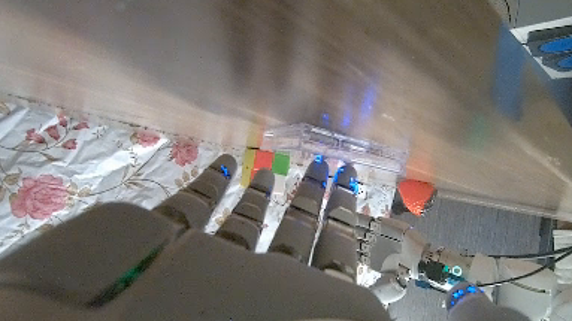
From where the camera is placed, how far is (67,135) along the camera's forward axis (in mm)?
658

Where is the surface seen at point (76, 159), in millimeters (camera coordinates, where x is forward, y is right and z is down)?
(669, -397, -1)

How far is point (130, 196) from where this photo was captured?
0.729m

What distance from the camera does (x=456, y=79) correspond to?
7.5 centimetres

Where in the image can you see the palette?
(350,145)

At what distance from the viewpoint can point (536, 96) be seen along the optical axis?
11.2cm

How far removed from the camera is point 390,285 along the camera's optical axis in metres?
0.532

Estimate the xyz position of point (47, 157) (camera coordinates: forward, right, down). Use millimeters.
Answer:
(642, -432, -3)

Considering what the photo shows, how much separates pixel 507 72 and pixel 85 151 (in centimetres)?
73.7

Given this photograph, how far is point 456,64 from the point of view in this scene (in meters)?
0.071

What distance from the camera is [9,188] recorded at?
2.011ft

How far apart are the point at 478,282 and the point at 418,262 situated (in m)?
0.090

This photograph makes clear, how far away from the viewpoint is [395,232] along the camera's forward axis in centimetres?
55.0
